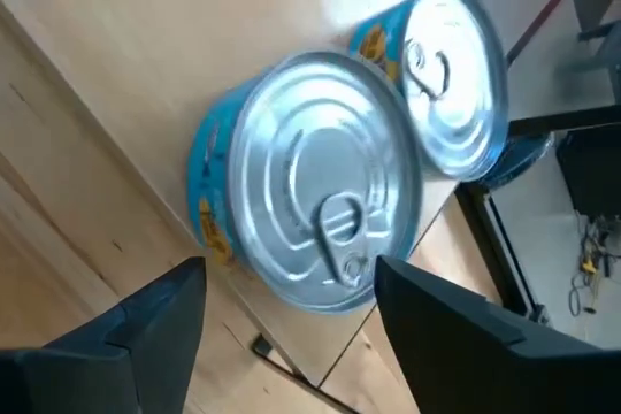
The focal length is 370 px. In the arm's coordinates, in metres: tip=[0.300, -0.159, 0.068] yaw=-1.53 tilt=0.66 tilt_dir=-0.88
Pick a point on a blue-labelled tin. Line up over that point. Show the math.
Blue-labelled tin: at (311, 197)
Where the gripper would land: (284, 268)
Error right in the picture ≈ 0.011 m
Error up in the picture ≈ 0.023 m
Picture right, in the arm's axes = (cos(yaw), sin(yaw)) = (cos(-1.53), sin(-1.53)) = (0.041, -0.999)
Picture up, in the arm's axes = (-sin(yaw), cos(yaw)) = (0.999, 0.041)
Move = error right * picture right + error up * picture up = 0.011 * (0.041, -0.999) + 0.023 * (0.999, 0.041) = (0.023, -0.010) m
Target = tip + move = (0.300, -0.159) + (0.023, -0.010) = (0.323, -0.169) m
Length of the move = sqrt(0.023^2 + (-0.010)^2) = 0.025 m
Lined up already (within 0.02 m)? 0.025 >= 0.02, so no
